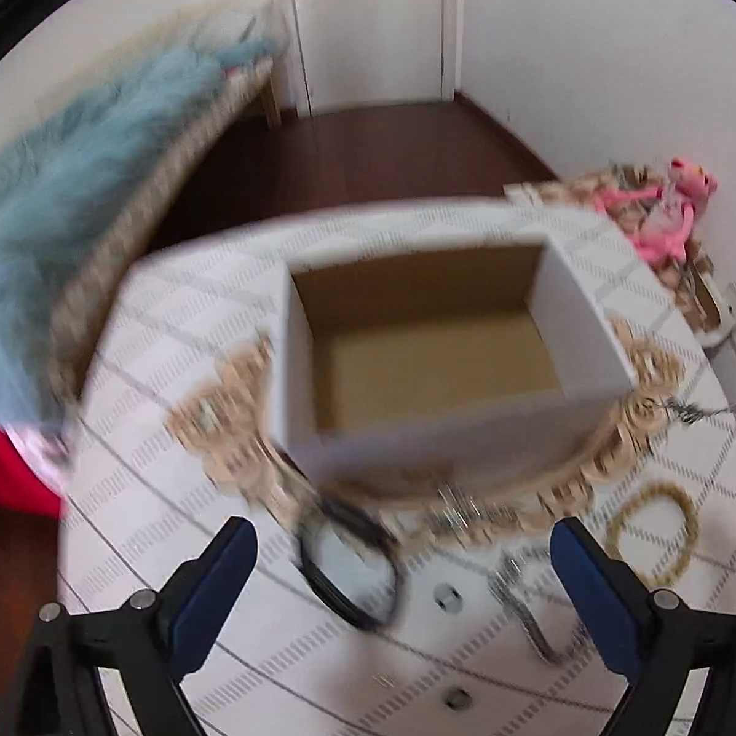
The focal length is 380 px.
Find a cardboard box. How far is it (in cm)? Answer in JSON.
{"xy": [471, 368], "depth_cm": 25.9}
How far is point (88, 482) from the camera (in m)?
0.223
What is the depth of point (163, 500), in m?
0.219
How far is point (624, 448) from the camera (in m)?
0.228
